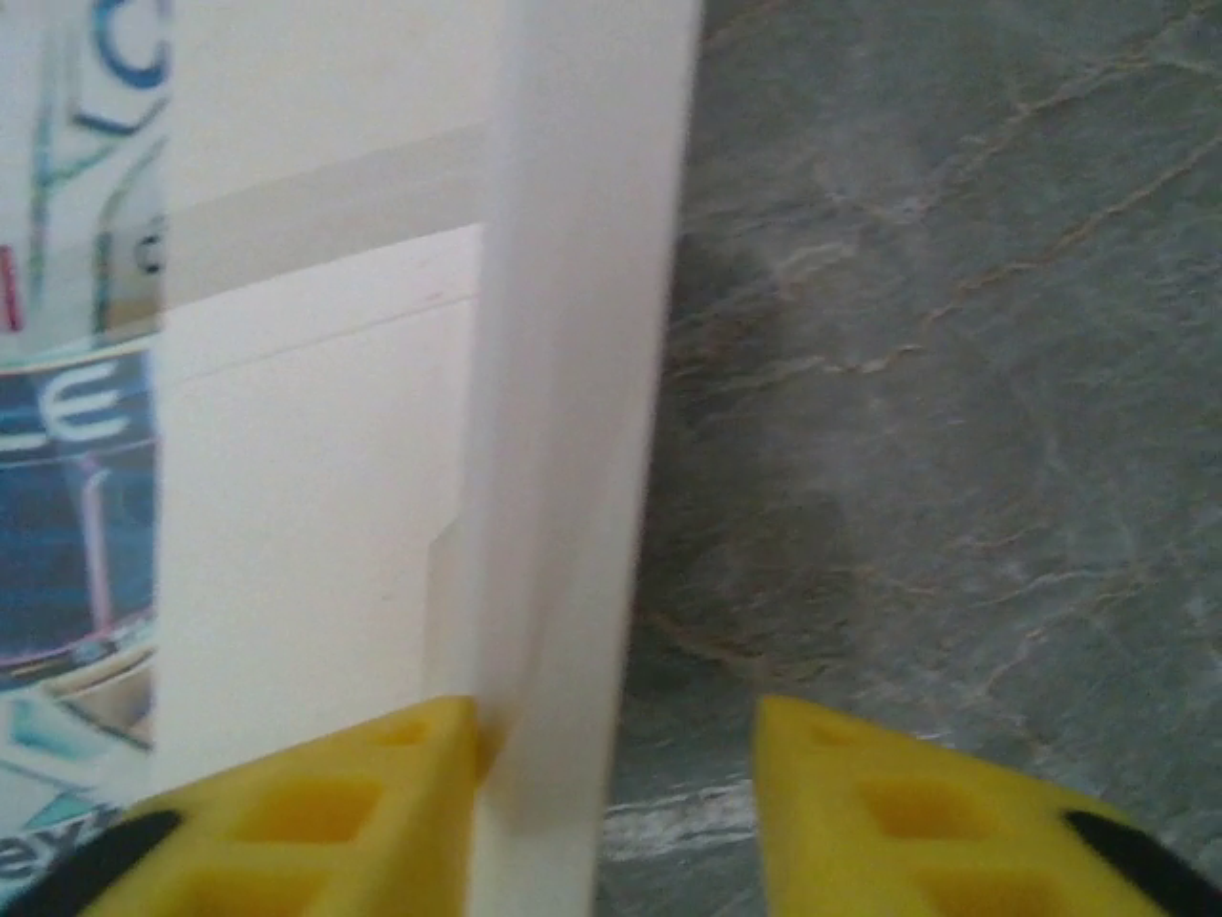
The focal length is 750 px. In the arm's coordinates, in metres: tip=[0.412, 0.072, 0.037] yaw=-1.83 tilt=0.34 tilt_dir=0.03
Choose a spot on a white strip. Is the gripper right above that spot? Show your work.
White strip: at (715, 816)
Where the gripper would land: (635, 668)
Offset right in the image ≈ 0.012 m
Offset up in the image ≈ -0.024 m
Image right, in the arm's axes = (cos(yaw), sin(yaw)) = (cos(-1.83), sin(-1.83)) = (-0.256, -0.967)
Image up, in the arm's axes = (-sin(yaw), cos(yaw)) = (0.967, -0.256)
Move = offset right × image right + offset up × image up = 0.012 × (-0.256, -0.967) + (-0.024) × (0.967, -0.256) = (-0.026, -0.005) m
New position = tip + move = (0.412, 0.072) + (-0.026, -0.005) = (0.386, 0.067) m
Length of the move = √((-0.026)² + (-0.005)²) = 0.026 m
Lined up (within 0.02 m)? 0.026 ≥ 0.02, so no
